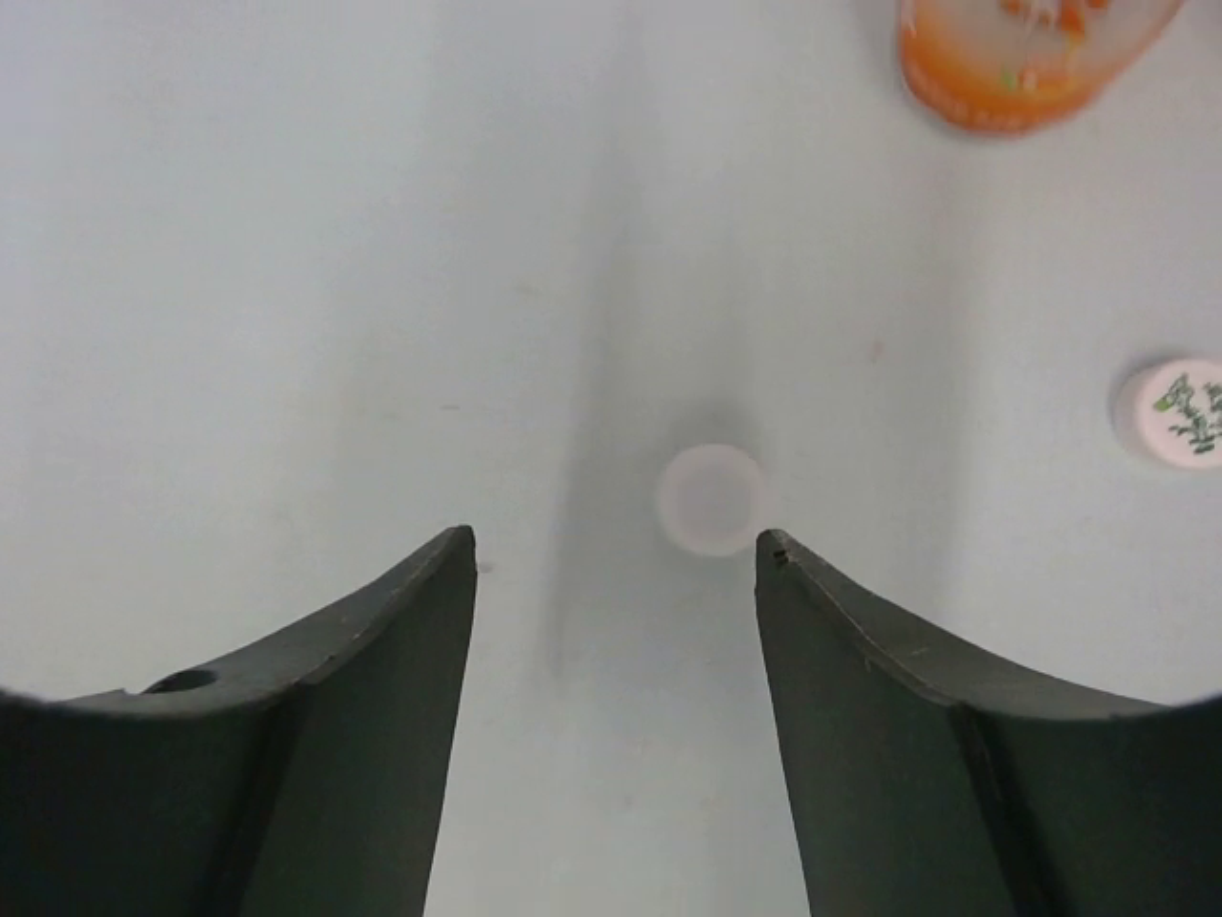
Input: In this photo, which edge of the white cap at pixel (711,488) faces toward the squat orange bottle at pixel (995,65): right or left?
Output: right
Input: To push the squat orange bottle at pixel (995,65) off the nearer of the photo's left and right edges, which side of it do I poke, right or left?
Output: left
